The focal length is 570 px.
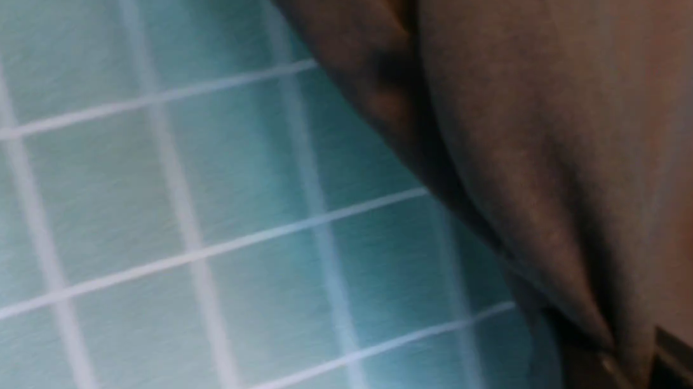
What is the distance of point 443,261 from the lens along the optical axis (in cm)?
20.8

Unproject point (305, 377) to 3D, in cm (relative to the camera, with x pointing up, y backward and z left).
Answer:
(-6.3, -20.0, 1.4)

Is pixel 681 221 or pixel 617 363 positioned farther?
pixel 681 221

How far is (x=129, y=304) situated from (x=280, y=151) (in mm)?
68

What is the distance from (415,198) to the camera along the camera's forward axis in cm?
20.4

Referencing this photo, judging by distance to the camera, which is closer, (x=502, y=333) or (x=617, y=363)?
(x=617, y=363)

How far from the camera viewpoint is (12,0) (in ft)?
0.57

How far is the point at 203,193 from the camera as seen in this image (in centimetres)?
18.9

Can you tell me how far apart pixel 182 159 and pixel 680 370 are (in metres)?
0.15

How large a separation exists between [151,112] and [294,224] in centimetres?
5.7

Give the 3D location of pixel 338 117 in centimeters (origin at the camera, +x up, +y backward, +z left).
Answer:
(2.6, -19.6, 0.3)

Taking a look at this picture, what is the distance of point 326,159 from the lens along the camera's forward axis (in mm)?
196

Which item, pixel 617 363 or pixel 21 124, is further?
pixel 21 124

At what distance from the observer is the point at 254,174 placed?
192mm

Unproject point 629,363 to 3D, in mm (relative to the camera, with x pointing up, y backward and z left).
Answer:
(-27, -88, -44)

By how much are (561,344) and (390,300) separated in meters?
0.12

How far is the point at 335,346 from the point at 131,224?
0.259ft

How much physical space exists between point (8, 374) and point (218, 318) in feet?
0.21

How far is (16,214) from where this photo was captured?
0.586ft

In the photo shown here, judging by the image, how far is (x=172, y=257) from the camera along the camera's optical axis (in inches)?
7.41

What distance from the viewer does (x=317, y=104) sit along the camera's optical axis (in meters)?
0.19
